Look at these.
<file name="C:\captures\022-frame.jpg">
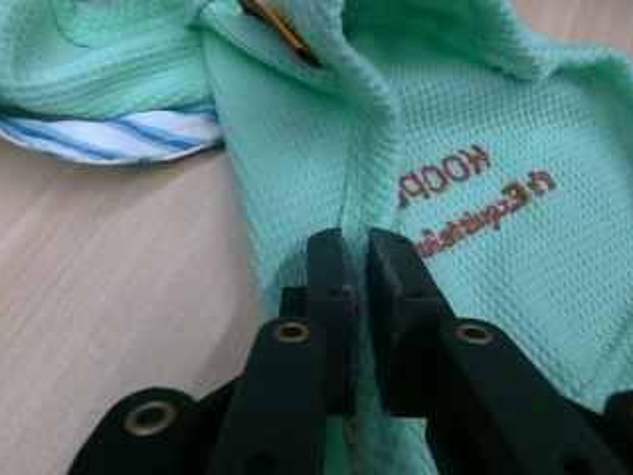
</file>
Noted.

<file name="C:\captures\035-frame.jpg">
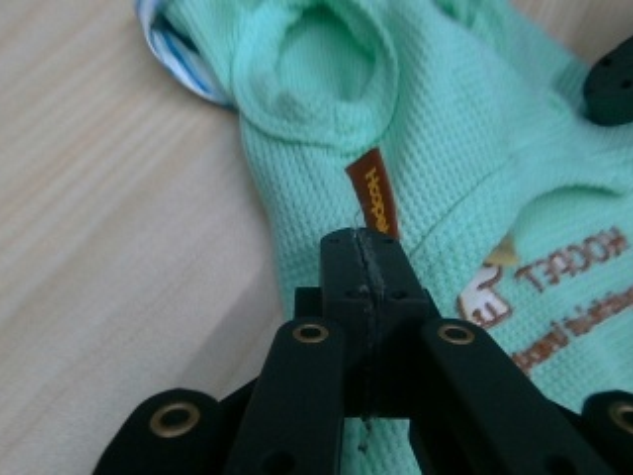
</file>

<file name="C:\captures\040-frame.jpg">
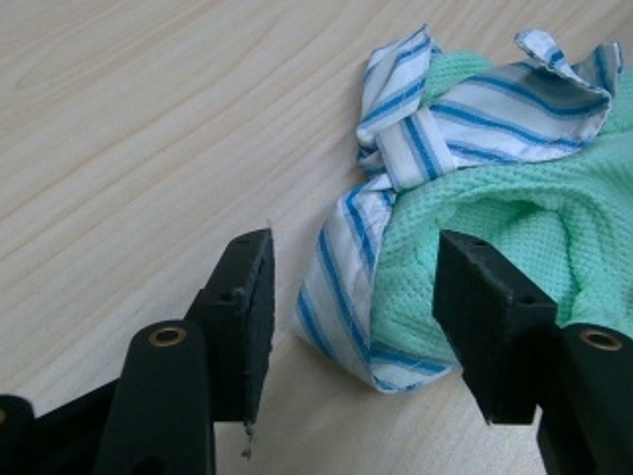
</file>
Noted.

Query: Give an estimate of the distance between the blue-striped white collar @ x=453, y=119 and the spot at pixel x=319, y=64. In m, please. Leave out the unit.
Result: 0.071
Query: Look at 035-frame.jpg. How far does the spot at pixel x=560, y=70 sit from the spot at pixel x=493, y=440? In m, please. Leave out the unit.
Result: 0.177
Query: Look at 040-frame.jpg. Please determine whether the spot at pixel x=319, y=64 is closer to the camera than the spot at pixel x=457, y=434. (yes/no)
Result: No
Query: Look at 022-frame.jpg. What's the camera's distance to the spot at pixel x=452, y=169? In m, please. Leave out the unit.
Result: 0.117
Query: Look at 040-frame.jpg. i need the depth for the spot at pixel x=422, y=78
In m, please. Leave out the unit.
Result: 0.166
